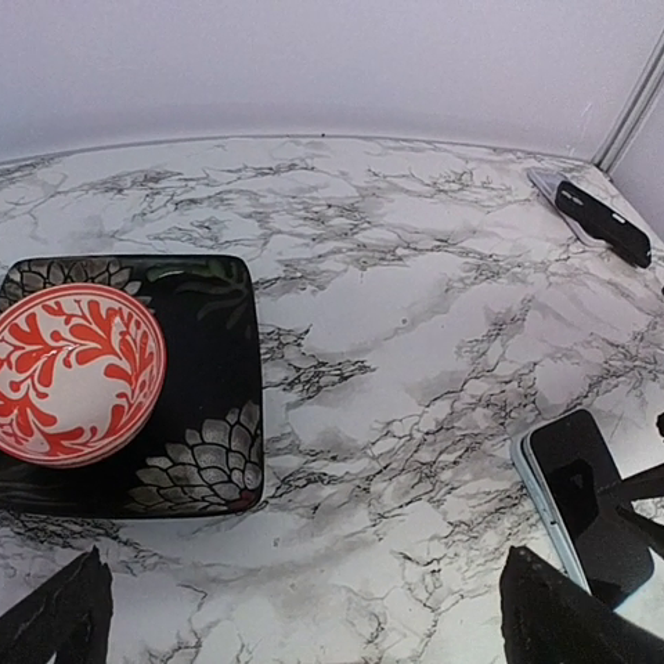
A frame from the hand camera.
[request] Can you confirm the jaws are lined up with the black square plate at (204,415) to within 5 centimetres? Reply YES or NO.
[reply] NO.
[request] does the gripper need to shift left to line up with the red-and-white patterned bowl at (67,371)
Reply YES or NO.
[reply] YES.
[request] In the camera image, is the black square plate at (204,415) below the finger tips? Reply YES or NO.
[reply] NO.
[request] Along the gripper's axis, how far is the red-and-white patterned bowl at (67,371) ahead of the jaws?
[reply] Approx. 17.4 centimetres.
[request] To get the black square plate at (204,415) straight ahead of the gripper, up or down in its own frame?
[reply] Move down.
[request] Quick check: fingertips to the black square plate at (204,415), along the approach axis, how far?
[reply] 17.7 centimetres more.
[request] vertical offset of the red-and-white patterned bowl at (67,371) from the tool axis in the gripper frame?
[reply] Go 4.3 centimetres down.
